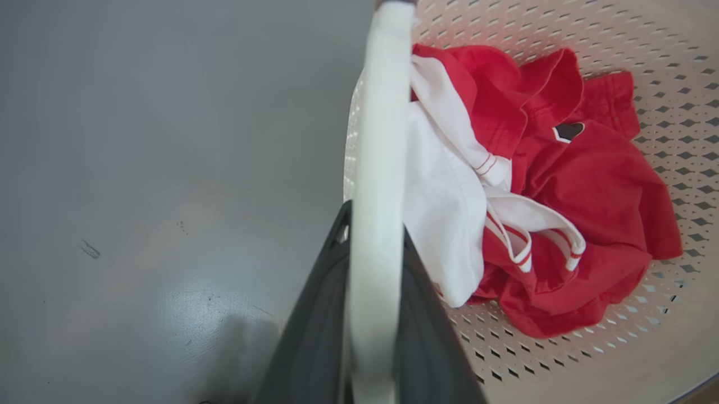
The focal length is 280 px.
distance camera point [616, 134]
Answer: Approximately 19.3 cm
distance camera point [527, 257]
Answer: Approximately 14.4 cm
distance camera point [599, 120]
Answer: Approximately 20.0 cm
distance camera point [507, 345]
Answer: Approximately 17.8 cm
distance camera point [600, 302]
Answer: Approximately 17.1 cm
distance camera point [57, 46]
Answer: Approximately 24.0 cm
how far away is point [603, 128] from the camera in this shot
Answer: Approximately 19.4 cm
